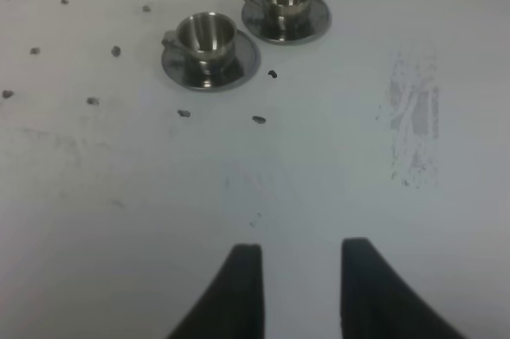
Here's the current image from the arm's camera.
[INFO] left/right shift for the teacups at 205,32 (meters; positive means right): -0.062
[INFO] TCP advance needed to reach the teacups at 205,32 (meters): 0.420
